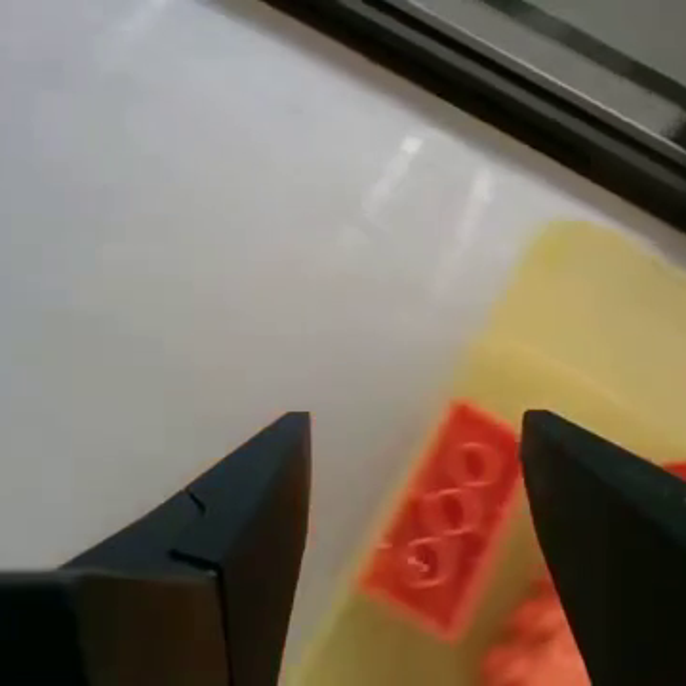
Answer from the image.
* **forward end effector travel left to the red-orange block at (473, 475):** 2.5 inches
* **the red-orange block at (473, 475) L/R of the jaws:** right
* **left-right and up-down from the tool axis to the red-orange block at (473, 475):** right: 0.8 inches, down: 1.9 inches
